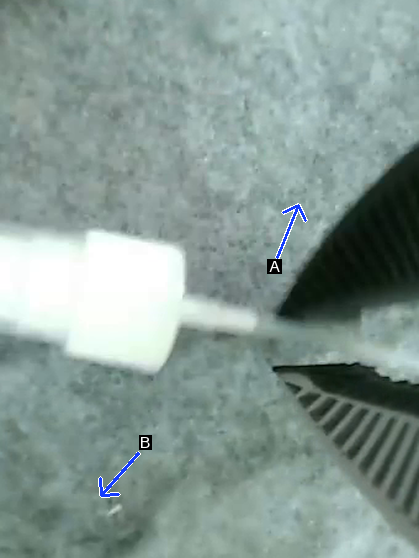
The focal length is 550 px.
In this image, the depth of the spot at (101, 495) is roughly 10.4 cm.
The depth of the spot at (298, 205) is 12.6 cm.
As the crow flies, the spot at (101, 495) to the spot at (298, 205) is 7.4 cm.
